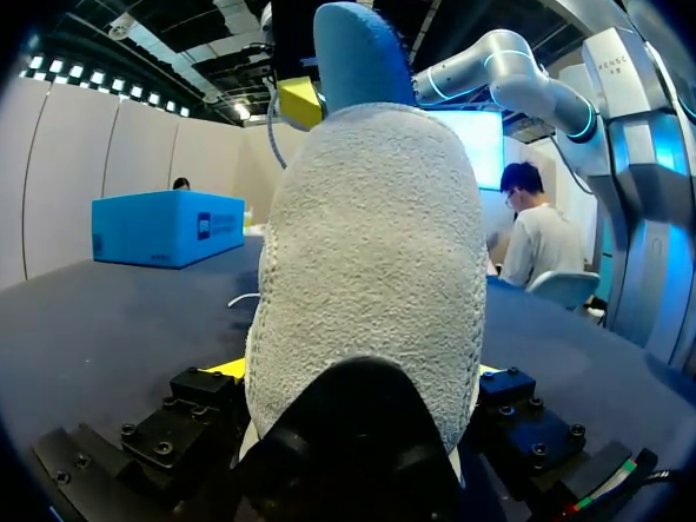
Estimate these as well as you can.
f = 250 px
Operator: which of the surface at (190, 196) and the surface at (418, 182) does the camera see from farther away
A. the surface at (418, 182) B. the surface at (190, 196)
Robot: B.
Operator: Quick one: depth of the surface at (492, 382)?
A. 6 in B. 2 in C. 4 in D. 3 in
Robot: D.
Operator: Along the viewing direction, how far away is the surface at (242, 174)?
A. 139 in B. 97 in
Robot: B.
Operator: So how far away from us is the surface at (242, 326) in this picture?
A. 15 in B. 27 in C. 49 in D. 8 in
Robot: D.
Operator: Where along the depth axis is the surface at (304, 157), counting from the camera?
A. 5 in B. 3 in
Robot: B.
Operator: i need the depth for the surface at (509, 186)
A. 10 in B. 37 in C. 19 in D. 5 in
Robot: B.
Operator: how far is it the surface at (304, 157) to the surface at (242, 174)
A. 36 in B. 63 in C. 196 in D. 111 in
Robot: D.
Operator: Distance between the surface at (509, 186) and the surface at (190, 196) please
A. 10 in B. 28 in C. 47 in D. 17 in
Robot: C.
